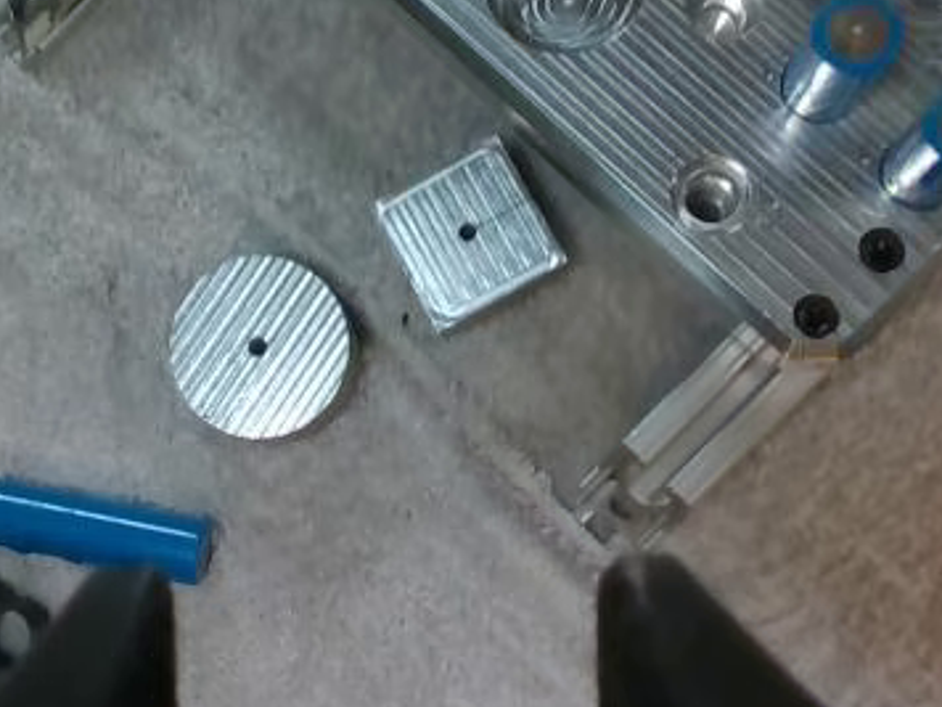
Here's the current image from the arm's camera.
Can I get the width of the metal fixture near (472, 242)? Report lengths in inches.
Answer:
approx. 1.5 inches
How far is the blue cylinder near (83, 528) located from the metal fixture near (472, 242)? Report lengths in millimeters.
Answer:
approx. 133 millimeters
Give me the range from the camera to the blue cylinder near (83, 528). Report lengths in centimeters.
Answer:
approx. 44.3 centimeters
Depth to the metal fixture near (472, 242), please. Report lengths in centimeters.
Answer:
approx. 42.6 centimeters
